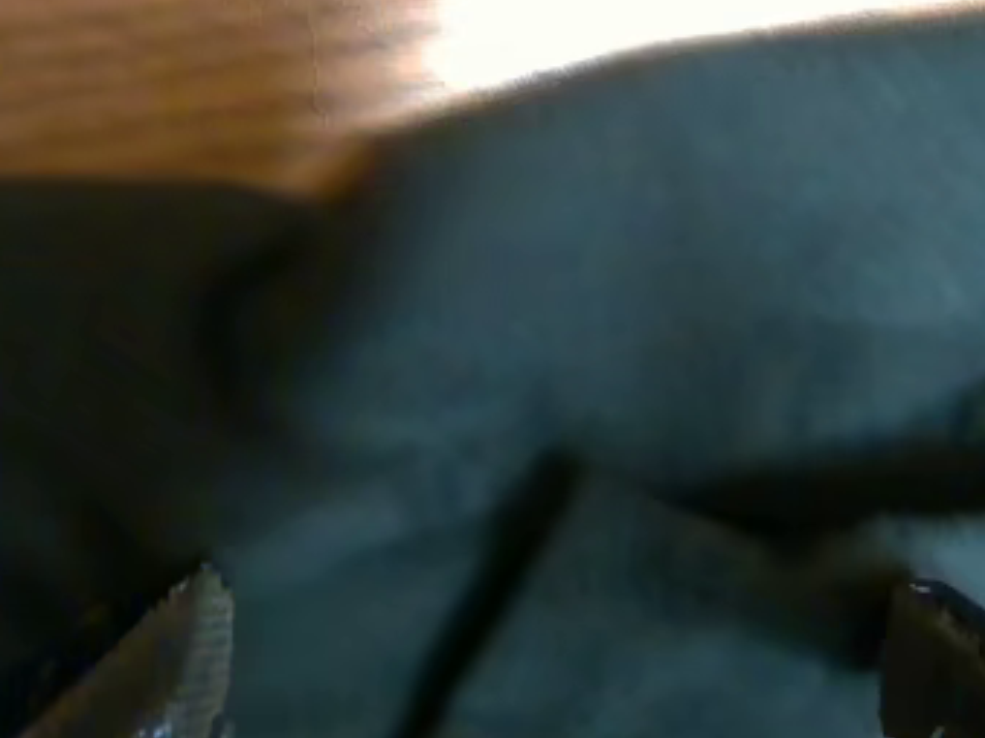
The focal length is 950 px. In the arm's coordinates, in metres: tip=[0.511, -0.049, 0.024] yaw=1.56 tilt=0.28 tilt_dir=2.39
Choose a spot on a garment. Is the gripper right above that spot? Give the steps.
Garment: pixel (724, 335)
Where the gripper would land: (513, 484)
Offset right in the image ≈ 0.028 m
Offset up in the image ≈ 0.019 m
Image right, in the arm's axes = (cos(yaw), sin(yaw)) = (cos(1.56), sin(1.56)) = (0.011, 1.000)
Image up, in the arm's axes = (-sin(yaw), cos(yaw)) = (-1.000, 0.011)
Move = offset right · image right + offset up · image up = 0.028 · (0.011, 1.000) + 0.019 · (-1.000, 0.011) = (-0.019, 0.028) m
New position = tip + move = (0.511, -0.049) + (-0.019, 0.028) = (0.492, -0.021) m
Length of the move = √((-0.019)² + 0.028²) = 0.034 m
Lined up (within 0.02 m)? 0.034 ≥ 0.02, so no
